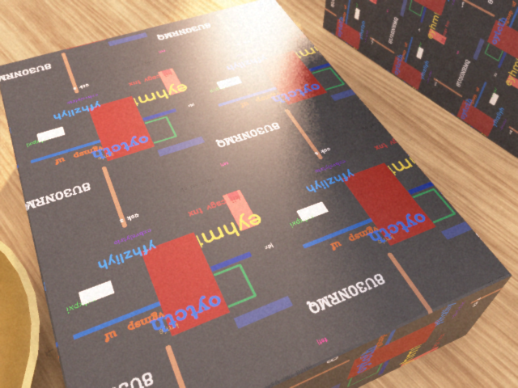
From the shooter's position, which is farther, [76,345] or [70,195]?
[70,195]

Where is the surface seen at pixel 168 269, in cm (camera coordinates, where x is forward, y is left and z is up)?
(19.8, 3.5, -2.9)

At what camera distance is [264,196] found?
0.723ft

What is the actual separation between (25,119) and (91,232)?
3.15 inches

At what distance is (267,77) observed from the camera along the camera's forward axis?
270 millimetres

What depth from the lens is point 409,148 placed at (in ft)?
1.043

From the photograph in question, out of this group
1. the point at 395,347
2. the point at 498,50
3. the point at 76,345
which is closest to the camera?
the point at 76,345

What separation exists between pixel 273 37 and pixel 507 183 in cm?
16.0

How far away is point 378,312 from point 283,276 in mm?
37

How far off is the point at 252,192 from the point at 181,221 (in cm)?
3.3

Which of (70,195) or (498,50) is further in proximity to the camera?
(498,50)

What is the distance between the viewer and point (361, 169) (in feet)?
0.755

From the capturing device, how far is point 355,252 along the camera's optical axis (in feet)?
0.666

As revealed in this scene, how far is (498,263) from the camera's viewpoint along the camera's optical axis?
20.0 centimetres

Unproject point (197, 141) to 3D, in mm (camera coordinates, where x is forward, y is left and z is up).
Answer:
(241, 29, 25)

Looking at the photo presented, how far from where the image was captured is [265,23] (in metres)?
0.300

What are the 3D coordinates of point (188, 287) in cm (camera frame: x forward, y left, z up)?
(19.4, 2.7, -3.5)

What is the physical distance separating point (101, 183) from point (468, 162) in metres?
0.213

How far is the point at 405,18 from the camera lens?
0.327 meters

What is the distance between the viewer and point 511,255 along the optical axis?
270 millimetres

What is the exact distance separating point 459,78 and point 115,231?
0.227 meters

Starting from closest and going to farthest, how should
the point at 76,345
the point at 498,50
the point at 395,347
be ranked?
the point at 76,345 → the point at 395,347 → the point at 498,50

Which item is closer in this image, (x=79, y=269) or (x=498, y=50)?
(x=79, y=269)
